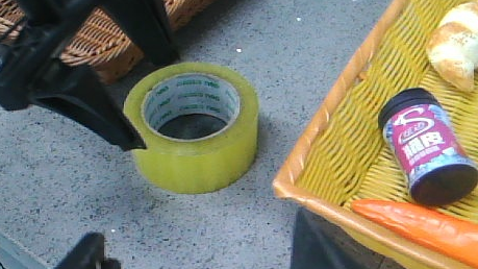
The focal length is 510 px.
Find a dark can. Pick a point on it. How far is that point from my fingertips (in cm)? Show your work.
Where the fingertips would meet: pixel (204, 266), depth ≈ 11.7 cm
Dark can: pixel (416, 126), depth ≈ 37.4 cm
Forward = object depth − fingertip depth = 37.4 − 11.7 = 25.7 cm
Right of the fingertips ≈ 16.0 cm
Down from the fingertips ≈ -3.1 cm
Straight-line distance = √(forward² + right² + down²) = √(25.7² + 16.0² + (-3.1)²) = 30.4 cm
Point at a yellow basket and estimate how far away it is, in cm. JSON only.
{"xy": [342, 163], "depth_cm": 38.1}
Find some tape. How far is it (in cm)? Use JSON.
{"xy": [205, 164], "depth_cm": 38.9}
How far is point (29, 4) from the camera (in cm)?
28.6
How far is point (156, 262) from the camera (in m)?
0.374
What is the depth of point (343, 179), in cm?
38.1
